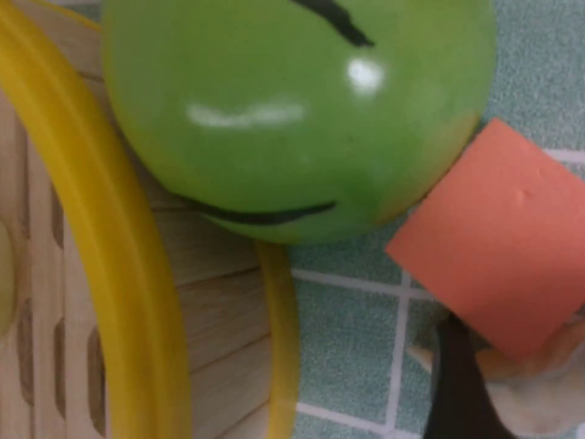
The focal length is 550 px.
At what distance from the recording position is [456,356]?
0.10 m

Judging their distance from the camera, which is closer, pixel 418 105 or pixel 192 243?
pixel 418 105

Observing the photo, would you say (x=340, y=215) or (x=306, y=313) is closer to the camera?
(x=340, y=215)

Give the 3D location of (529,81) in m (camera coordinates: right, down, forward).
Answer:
(0.060, -0.035, 0.137)

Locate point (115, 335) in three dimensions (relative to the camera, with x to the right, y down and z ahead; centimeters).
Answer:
(-3.3, 2.2, 10.7)

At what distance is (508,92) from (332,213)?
0.07 m

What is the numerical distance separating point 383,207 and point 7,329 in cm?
12.4

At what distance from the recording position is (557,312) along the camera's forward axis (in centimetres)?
10.6

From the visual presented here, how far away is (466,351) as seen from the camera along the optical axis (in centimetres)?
10.2

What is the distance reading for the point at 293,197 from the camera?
0.10 metres

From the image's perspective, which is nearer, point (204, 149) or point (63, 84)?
point (204, 149)

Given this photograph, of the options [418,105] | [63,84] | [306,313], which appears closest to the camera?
[418,105]

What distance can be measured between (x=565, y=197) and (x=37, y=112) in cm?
10.3

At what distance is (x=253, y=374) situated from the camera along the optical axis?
14.6cm

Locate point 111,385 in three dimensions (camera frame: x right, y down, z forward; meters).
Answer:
(-0.035, 0.032, 0.109)

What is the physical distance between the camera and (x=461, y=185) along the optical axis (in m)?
0.11

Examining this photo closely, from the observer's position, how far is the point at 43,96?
11.2cm

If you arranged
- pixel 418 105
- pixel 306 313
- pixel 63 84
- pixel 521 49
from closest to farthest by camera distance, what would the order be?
pixel 418 105 < pixel 63 84 < pixel 521 49 < pixel 306 313

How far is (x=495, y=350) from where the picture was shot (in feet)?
0.36

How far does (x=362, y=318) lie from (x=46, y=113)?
3.76 inches

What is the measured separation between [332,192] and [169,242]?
4.3 centimetres

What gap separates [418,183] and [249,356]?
0.227 feet

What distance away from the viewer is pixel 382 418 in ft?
0.51
